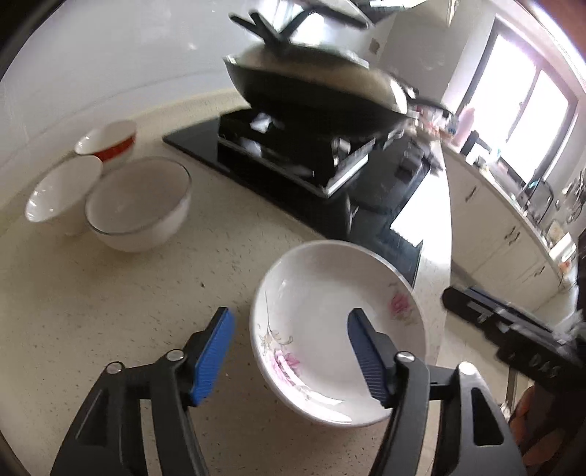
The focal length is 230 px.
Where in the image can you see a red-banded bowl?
[108,141]

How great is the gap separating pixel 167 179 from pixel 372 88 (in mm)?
267

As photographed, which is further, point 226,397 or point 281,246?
point 281,246

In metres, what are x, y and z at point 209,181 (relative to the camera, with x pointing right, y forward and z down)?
(-0.110, 0.284, -0.096)

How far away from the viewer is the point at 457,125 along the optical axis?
37.95 inches

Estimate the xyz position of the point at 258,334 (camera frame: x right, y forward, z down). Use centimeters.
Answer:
(-2.0, 13.7, 5.3)

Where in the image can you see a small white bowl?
(62,193)

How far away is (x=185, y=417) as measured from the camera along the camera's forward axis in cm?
4.5

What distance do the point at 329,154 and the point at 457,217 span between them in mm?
1382

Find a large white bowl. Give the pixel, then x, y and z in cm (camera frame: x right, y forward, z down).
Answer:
(139, 203), at (-16.9, 20.8, -5.4)

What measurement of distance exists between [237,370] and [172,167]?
199 millimetres

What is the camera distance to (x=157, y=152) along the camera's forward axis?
0.308 m

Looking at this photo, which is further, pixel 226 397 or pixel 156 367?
pixel 226 397

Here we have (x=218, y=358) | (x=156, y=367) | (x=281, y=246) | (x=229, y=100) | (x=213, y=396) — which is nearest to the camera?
(x=156, y=367)

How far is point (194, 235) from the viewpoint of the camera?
22.6cm

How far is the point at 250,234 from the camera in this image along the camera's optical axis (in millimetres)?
244

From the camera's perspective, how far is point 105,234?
0.440 ft

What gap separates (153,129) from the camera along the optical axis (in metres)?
0.340

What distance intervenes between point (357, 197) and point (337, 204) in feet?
0.149

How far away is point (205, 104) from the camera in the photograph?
40.8 centimetres
